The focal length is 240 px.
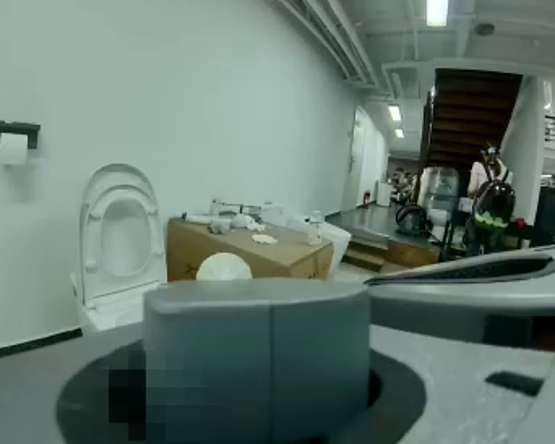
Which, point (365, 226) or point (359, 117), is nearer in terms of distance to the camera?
point (365, 226)

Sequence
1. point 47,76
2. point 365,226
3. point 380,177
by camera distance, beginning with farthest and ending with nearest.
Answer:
point 380,177, point 365,226, point 47,76

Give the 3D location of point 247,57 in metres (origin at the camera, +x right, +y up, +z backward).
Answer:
(-0.194, 1.256, -1.619)

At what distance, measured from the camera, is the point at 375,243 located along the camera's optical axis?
3375mm

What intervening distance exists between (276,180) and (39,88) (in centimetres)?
196.7

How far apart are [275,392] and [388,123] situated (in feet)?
21.45

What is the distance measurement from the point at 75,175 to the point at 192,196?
735 mm

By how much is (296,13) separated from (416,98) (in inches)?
136.75

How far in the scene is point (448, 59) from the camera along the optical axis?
2520mm

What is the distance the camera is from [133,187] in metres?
0.89

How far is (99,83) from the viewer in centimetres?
83.3

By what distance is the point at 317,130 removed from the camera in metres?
2.94

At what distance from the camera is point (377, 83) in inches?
138.26

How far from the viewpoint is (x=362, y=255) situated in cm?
323.6

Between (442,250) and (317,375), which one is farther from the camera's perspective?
(442,250)

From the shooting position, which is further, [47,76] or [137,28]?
[137,28]

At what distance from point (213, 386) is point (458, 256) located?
3.88 m

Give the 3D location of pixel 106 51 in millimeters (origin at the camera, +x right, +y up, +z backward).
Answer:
(-775, 795, -801)

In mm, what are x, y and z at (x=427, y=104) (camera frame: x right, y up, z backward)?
(2936, 2141, -4124)

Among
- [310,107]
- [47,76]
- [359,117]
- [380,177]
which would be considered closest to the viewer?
[47,76]

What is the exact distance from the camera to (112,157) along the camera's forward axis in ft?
3.28

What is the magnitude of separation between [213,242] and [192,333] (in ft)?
3.85

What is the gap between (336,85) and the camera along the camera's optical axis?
3.29 m
